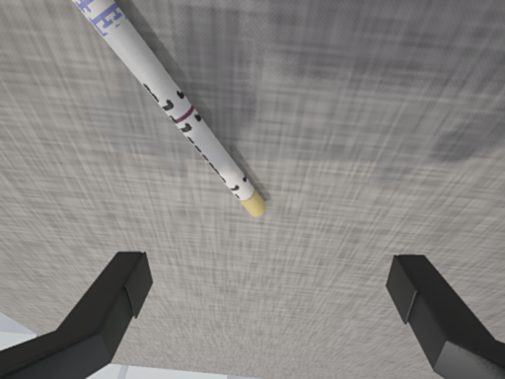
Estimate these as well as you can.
Query: Project the fingertip-to-pen @ 168,96 vector onto the approach axis: how long is it? Use a full sentence.
Result: Along where the gripper points, the separation between its tips and the pen @ 168,96 is 2.4 centimeters.
Query: Project the fingertip-to-point at 427,373 vector onto the approach axis: how long is it? Use a full sentence.
Result: Along where the gripper points, the separation between its tips and the point at 427,373 is 15.4 centimeters.
Query: Project the fingertip-to-point at 383,79 vector onto the approach axis: how long is it? Use a full sentence.
Result: Along where the gripper points, the separation between its tips and the point at 383,79 is 2.8 centimeters.
Query: Project the fingertip-to-point at 350,282 vector onto the approach axis: how long is it? Use a full sentence.
Result: Along where the gripper points, the separation between its tips and the point at 350,282 is 7.7 centimeters.
Query: Across and up/down, how far is the pen @ 168,96 from where the TCP is pointing? Use a full sentence.
Result: For the TCP to aim directly at the pen @ 168,96, the required in-plane correction is 3.4 centimeters to the left and 5.1 centimeters up.
